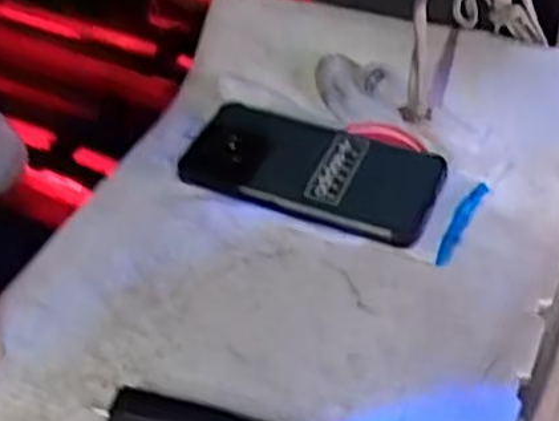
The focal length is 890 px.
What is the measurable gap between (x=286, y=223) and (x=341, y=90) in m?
0.118

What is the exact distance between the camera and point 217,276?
1.768 feet

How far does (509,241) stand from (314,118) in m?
0.166

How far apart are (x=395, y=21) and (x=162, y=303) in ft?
0.851

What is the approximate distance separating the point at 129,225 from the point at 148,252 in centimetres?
2.5

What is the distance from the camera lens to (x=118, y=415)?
465mm

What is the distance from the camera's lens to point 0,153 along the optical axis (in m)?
0.643

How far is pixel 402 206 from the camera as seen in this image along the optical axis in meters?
0.560

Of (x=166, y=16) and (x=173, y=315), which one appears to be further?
(x=166, y=16)

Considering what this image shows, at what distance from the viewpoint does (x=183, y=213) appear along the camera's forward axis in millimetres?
572

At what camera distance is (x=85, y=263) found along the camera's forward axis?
1.768 ft

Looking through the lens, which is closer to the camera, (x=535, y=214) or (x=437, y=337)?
(x=437, y=337)

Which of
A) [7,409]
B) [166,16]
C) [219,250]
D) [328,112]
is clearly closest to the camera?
[7,409]

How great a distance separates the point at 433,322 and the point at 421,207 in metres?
0.083

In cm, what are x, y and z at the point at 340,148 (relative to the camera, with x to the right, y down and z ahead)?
(4.1, -4.2, 59.3)

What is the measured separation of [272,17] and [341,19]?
5.4 cm

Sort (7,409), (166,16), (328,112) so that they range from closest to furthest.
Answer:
(7,409) < (328,112) < (166,16)

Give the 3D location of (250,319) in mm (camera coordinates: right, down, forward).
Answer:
(-17, 63, 519)

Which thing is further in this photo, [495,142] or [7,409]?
[495,142]

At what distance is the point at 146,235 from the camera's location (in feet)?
1.818

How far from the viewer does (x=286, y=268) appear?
543 mm

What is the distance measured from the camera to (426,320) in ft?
1.683

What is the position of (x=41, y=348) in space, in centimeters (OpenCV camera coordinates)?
(-13.2, 7.7, 50.5)
